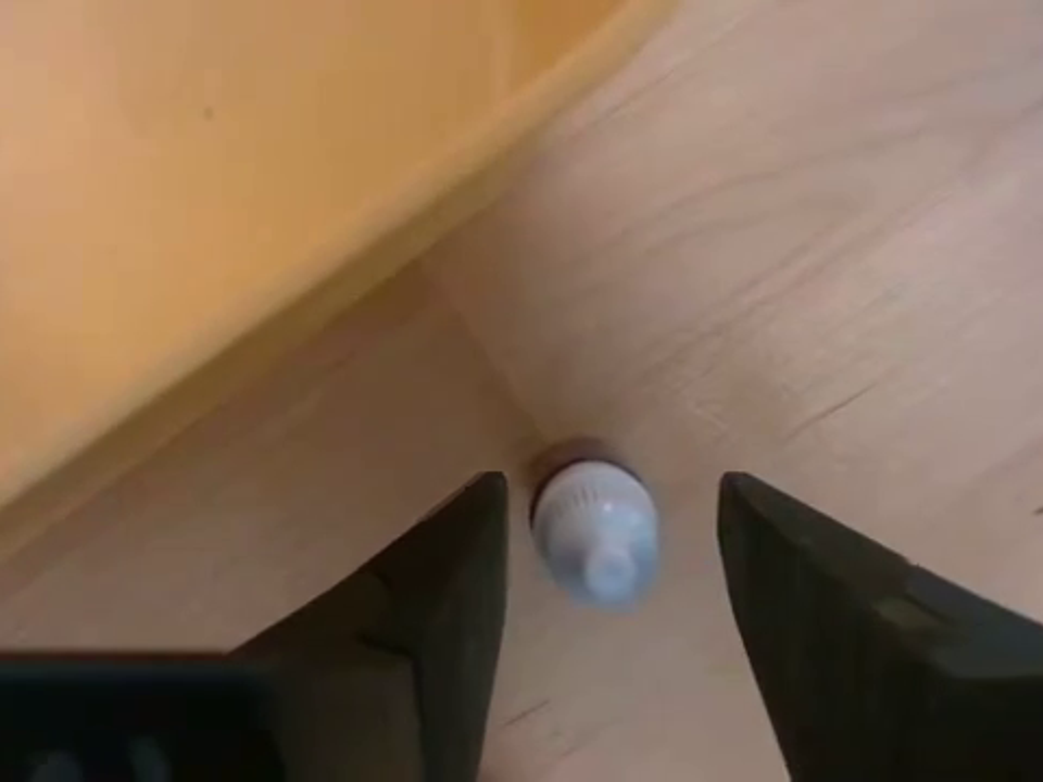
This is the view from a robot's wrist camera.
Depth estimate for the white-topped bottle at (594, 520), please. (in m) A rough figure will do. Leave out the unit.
0.11
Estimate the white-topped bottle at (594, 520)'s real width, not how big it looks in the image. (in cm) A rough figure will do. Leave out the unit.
2
